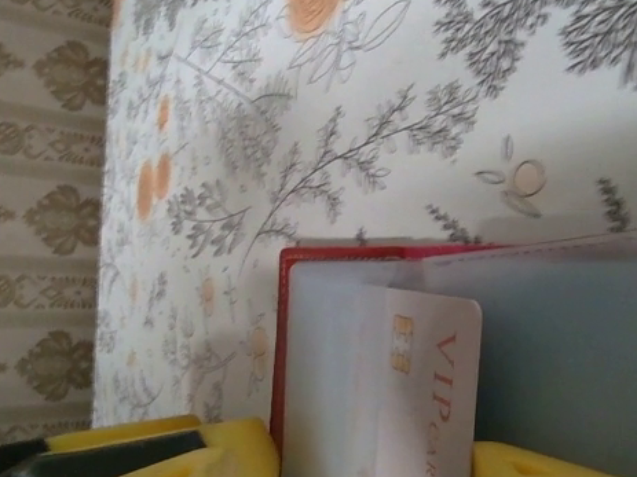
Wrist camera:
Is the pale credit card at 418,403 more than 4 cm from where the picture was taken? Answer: Yes
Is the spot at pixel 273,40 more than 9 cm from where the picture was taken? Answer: Yes
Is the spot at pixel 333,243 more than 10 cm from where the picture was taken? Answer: Yes
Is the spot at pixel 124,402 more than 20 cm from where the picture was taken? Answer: Yes
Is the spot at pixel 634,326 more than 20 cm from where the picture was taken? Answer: No
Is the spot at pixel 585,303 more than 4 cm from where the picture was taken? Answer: Yes
